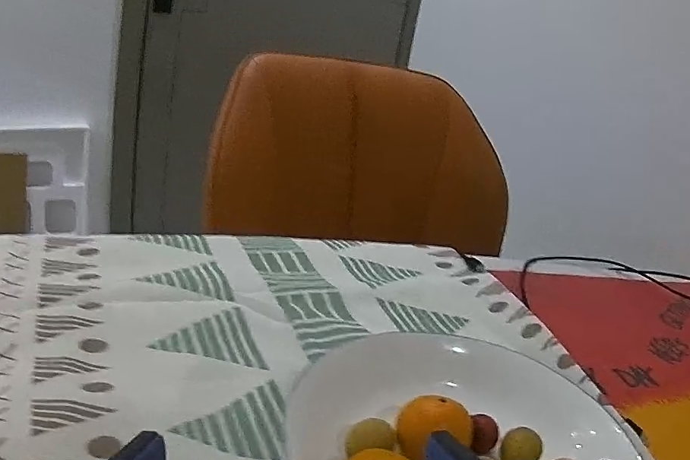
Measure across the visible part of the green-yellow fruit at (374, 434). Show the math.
Physical size: about 2.8 cm
Edge pixels: (344, 440), (396, 431)
Size in pixels = sqrt((396 - 344)^2 + (440 - 431)^2) = 53 px
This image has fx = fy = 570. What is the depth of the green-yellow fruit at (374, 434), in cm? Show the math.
Depth = focal length * physical size / size in pixels = 570 * 2.8 / 53 = 30.1 cm
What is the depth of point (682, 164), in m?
0.786
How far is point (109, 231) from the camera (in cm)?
168.7
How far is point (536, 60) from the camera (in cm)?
111.8
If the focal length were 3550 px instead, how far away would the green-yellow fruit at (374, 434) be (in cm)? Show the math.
Depth = focal length * physical size / size in pixels = 3550 * 2.8 / 53 = 187.5 cm
